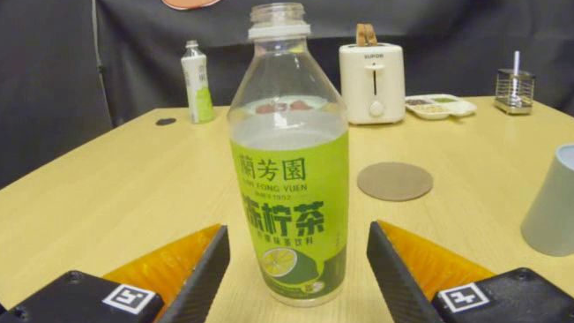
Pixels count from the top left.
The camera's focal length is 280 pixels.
(1) Is point 517,56 more than 1 m from where the picture was taken? Reply YES or NO.
Solution: NO.
(2) Between point 464,3 and point 313,74, how far is it, in meters?
Solution: ~0.833 m.
(3) Depth check: which is nearer the camera, point 95,68 or point 464,3?
Solution: Point 464,3.
(4) What distance is point 289,223 from the camera at, in meters?
Solution: ~0.142 m.
(5) What is the depth value of point 313,74, in meters?
Solution: ~0.127 m.
